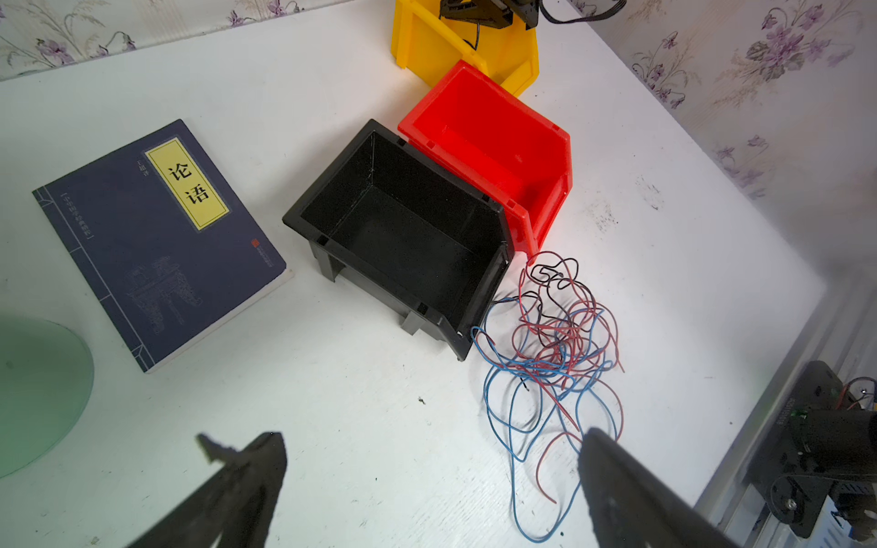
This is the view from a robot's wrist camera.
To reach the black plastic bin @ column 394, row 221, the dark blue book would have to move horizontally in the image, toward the right.
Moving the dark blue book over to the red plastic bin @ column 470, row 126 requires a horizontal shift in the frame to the right.
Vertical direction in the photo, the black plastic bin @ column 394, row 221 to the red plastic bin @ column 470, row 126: up.
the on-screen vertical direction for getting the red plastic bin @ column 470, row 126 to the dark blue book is down
